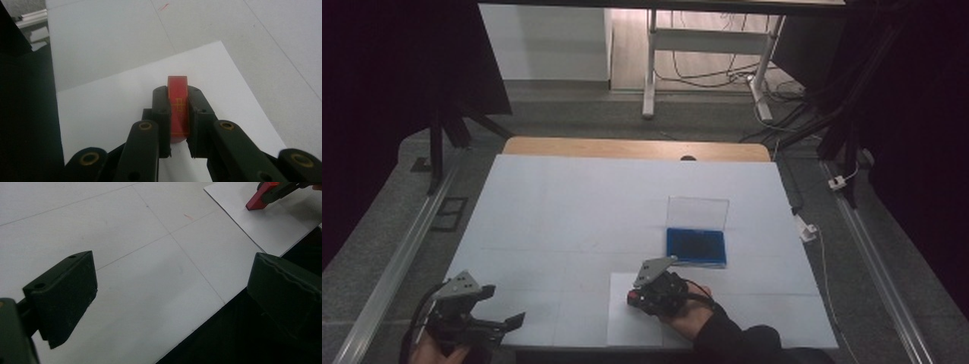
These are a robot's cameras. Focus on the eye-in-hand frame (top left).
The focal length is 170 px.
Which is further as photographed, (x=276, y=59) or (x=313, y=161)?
(x=276, y=59)

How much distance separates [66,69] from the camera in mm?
144

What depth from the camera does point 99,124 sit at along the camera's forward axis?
0.12 meters

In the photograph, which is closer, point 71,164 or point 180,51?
point 71,164

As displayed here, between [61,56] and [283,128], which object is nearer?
[283,128]

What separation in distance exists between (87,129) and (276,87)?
15.3 centimetres

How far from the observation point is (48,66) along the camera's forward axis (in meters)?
0.17

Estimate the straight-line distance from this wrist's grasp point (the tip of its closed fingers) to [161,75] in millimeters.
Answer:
36

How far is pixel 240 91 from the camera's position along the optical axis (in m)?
0.13

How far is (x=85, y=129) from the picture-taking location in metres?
0.12

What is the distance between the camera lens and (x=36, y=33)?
2.938 ft

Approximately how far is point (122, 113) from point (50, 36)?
109 millimetres

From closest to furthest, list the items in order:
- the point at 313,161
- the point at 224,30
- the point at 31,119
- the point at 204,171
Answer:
1. the point at 313,161
2. the point at 204,171
3. the point at 31,119
4. the point at 224,30

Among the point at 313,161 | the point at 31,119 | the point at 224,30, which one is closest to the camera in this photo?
the point at 313,161

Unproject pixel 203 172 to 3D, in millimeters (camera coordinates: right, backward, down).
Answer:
(30, -111, 55)

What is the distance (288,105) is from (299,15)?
10.1 cm

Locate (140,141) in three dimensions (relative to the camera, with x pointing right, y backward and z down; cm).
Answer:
(-0.8, -6.2, 1.9)

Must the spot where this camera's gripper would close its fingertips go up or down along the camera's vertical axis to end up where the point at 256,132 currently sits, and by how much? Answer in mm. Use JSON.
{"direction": "down", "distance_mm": 22}

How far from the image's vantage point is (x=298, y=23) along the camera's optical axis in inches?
6.28

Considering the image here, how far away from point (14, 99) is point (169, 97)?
5.42 inches

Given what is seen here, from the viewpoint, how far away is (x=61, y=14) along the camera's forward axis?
0.553 feet

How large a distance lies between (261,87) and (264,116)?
2.4cm

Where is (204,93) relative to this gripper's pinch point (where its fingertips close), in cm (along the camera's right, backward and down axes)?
(2.7, -2.1, -0.7)

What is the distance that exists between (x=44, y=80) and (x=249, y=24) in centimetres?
20.3

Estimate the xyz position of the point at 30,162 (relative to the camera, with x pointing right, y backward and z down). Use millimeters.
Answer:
(-94, -118, 52)

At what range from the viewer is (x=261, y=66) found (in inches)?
5.58

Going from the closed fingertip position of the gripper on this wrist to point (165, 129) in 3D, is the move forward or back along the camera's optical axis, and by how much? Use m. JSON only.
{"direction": "back", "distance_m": 0.035}
